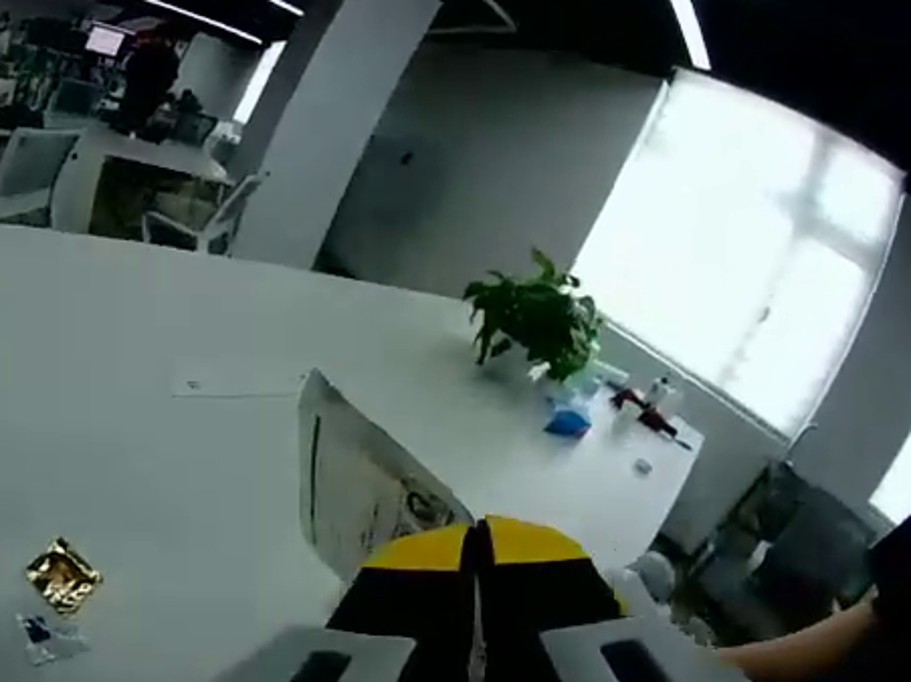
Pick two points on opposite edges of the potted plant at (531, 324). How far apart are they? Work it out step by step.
Actual span ~ 34.3 cm
Opposite edges: (505, 276), (562, 380)
Span in the image = sqrt((562 - 505)**2 + (380 - 276)**2) = 119 px
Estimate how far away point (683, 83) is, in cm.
229.3
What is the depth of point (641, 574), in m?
0.25
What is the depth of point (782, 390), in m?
1.89
